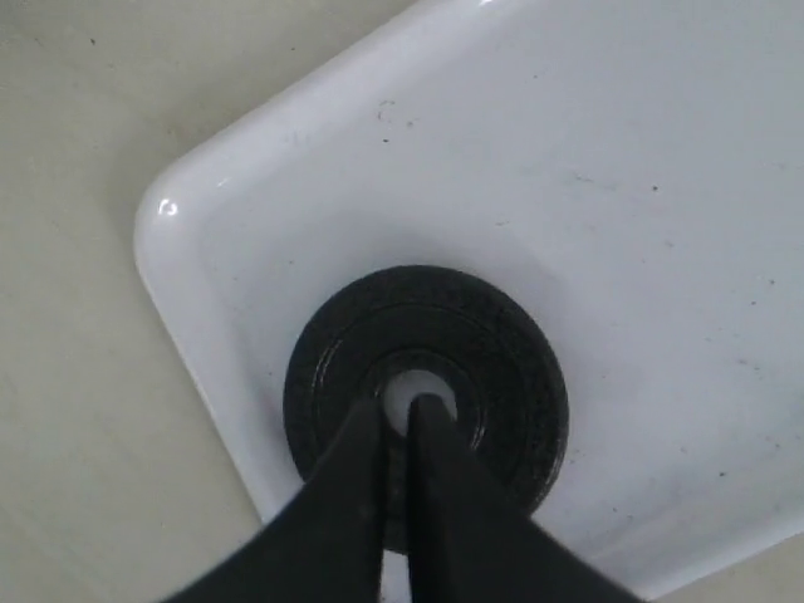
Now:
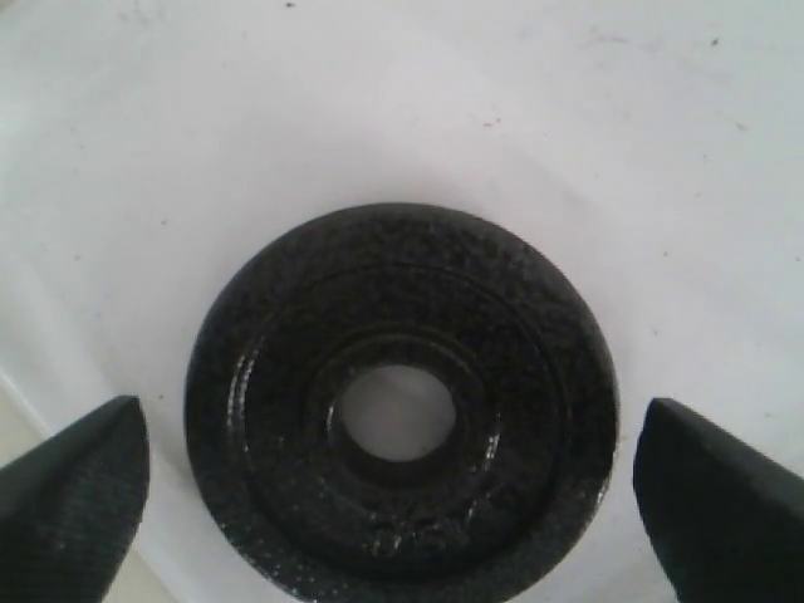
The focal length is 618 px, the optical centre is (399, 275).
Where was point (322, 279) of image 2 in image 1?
[381, 308]
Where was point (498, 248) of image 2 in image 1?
[494, 302]
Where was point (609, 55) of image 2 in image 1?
[584, 189]
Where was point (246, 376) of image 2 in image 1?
[326, 364]
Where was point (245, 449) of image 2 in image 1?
[318, 411]
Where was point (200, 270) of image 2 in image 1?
[307, 295]
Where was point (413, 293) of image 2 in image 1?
[437, 324]
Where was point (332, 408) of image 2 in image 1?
[376, 393]
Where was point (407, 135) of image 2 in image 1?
[448, 225]
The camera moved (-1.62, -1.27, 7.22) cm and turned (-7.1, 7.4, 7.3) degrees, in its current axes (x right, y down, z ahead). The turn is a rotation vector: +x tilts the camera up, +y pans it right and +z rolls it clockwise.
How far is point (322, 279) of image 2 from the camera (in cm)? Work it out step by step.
In image 1: (381, 308)
Lens distortion: small
With the camera's turn undone = (381, 308) rotated by (7.1, -7.4, -7.3) degrees = (300, 239)
Parallax in y = 239 - 279 = -40 px
Pixels from centre = 239 - 275 = -36 px
Depth = (focal length * move down - pixels from centre * move ahead) / parallax = (618 * (-1.27) - (-36) * 7.22) / (-40) = (-784.86 - (-259.92)) / (-40) = -524.94 / (-40) = 13.1 cm
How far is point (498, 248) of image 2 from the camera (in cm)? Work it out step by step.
In image 1: (494, 302)
Lens distortion: small
With the camera's turn undone = (494, 302) rotated by (7.1, -7.4, -7.3) degrees = (412, 218)
Parallax in x = 412 - 498 = -86 px
Pixels from centre = 412 - 399 = 13 px
Depth = (focal length * move right - pixels from centre * move ahead) / parallax = (618 * (-1.62) - 13 * 7.22) / (-86) = (-1001.16 - 93.86) / (-86) = -1095.02 / (-86) = 12.7 cm
